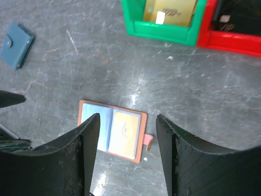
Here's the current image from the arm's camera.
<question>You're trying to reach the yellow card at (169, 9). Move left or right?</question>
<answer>Right</answer>
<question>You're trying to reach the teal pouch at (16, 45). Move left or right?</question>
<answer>Left</answer>
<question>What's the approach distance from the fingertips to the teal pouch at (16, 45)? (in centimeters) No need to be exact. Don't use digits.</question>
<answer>Thirty centimetres</answer>
